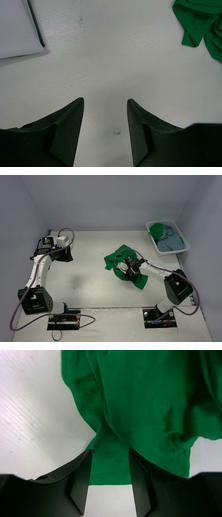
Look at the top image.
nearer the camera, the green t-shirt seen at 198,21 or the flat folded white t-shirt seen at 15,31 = The flat folded white t-shirt.
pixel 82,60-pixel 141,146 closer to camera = Pixel 141,146.
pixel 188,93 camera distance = 35.9 cm.
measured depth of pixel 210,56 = 35.4 cm.
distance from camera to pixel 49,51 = 27.9 cm.
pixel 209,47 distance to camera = 34.5 cm.
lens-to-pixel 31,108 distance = 29.1 cm.
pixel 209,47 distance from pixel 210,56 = 2.4 cm.
